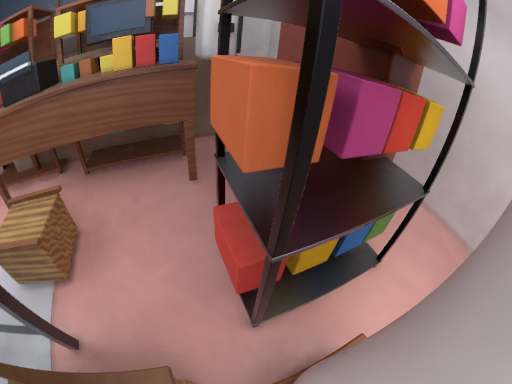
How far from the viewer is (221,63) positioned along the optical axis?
15.80 inches

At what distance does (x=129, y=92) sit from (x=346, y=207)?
1.249 metres

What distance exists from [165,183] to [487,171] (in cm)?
253.8

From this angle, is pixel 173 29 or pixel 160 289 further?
pixel 173 29

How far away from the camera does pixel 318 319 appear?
82.9cm

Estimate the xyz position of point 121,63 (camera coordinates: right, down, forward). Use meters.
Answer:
(-0.774, -0.740, 0.907)

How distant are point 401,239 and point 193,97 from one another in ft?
5.532

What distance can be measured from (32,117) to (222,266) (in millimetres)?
1498

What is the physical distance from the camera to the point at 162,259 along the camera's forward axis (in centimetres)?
101.0

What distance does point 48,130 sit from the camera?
0.850 metres

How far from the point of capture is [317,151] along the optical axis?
437 millimetres

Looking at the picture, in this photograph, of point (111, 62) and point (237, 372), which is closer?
point (237, 372)

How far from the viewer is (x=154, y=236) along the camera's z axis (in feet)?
3.677

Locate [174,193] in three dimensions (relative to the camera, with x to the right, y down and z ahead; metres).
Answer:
(-0.574, 0.011, 1.434)

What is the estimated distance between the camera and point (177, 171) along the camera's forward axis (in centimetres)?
165.0

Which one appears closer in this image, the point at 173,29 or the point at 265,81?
the point at 265,81

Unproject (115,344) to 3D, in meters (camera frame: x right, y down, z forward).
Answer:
(-0.602, 0.654, 0.612)

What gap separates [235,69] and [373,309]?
115.2 centimetres

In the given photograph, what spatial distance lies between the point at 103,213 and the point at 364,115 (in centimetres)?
153.3

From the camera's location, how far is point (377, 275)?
3.351 ft

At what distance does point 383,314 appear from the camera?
0.829m

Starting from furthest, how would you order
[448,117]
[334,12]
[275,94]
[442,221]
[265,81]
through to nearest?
[442,221] > [448,117] > [275,94] > [265,81] > [334,12]

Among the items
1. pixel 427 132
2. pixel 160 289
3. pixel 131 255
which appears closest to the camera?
pixel 427 132
